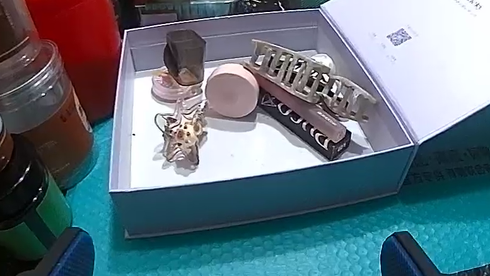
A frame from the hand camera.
Measure the width of the pink round case @ x=231, y=91 from the image. Give it in cm.
=> 5.1 centimeters
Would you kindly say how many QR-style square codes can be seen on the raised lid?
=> Just one
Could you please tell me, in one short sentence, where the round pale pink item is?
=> The round pale pink item is inside the open white box.
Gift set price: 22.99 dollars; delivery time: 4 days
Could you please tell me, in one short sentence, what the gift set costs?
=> The gift set costs 22.99 dollars.
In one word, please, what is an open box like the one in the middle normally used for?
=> Storage
